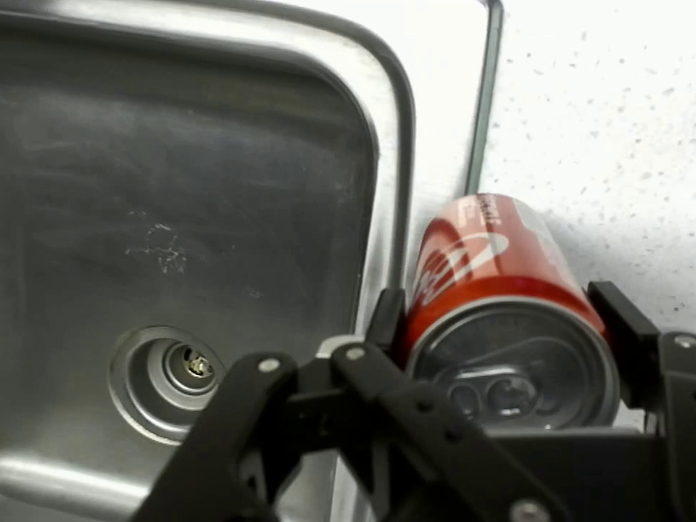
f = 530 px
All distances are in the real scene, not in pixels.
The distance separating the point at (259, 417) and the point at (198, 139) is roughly 34 centimeters.
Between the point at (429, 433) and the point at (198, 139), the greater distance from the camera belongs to the point at (198, 139).
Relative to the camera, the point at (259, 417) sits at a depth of 10 centimeters.
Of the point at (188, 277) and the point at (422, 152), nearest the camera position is the point at (422, 152).
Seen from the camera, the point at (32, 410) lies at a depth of 52 centimeters.
